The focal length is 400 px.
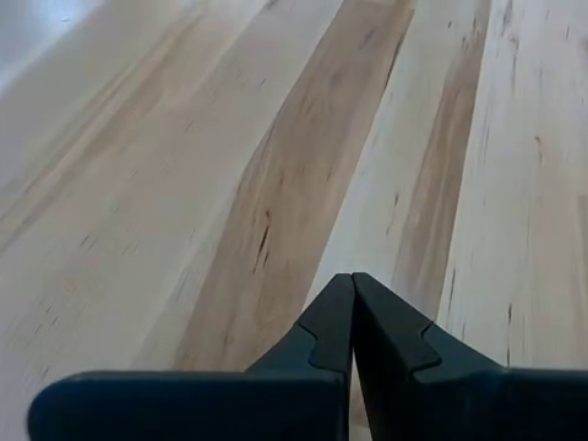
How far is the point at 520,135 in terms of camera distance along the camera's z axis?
0.18 meters

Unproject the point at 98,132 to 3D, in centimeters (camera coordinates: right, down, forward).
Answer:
(-8.6, -3.9, 18.0)

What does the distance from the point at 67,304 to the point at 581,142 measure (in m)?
0.22

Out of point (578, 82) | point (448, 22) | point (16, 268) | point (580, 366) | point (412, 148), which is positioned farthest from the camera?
point (448, 22)

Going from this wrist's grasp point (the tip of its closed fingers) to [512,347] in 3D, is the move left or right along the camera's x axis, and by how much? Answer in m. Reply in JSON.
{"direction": "right", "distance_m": 0.054}

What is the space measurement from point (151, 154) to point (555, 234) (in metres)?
0.17

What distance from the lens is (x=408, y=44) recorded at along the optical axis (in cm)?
21.6

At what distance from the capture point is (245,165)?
0.17 meters

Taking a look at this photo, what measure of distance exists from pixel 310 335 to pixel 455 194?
4.44 inches

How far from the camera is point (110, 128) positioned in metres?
0.18

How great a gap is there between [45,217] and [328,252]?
0.353 feet

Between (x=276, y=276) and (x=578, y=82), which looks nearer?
(x=276, y=276)

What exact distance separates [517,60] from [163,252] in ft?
0.67

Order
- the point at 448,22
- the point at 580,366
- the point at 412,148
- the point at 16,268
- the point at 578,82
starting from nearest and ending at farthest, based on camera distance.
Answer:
the point at 580,366 < the point at 16,268 < the point at 412,148 < the point at 578,82 < the point at 448,22

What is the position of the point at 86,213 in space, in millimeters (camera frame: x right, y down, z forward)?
(-79, -3, 156)

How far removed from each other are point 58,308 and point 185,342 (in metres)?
0.04

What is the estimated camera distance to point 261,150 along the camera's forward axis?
0.17 metres

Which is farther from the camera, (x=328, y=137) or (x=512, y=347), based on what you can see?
(x=328, y=137)

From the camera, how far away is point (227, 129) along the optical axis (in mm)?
180

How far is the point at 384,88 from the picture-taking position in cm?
19.4

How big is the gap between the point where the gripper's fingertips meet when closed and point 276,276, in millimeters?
38

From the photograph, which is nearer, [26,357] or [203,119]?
[26,357]

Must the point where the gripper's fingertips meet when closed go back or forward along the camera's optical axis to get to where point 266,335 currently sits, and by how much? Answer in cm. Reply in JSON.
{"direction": "forward", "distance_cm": 1.9}

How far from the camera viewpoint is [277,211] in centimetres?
15.4

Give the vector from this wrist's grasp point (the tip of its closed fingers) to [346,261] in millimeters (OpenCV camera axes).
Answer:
(2, -5, 33)

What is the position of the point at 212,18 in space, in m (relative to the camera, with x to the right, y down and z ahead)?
(-0.046, -0.116, 0.230)

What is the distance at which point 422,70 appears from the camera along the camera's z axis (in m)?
0.20
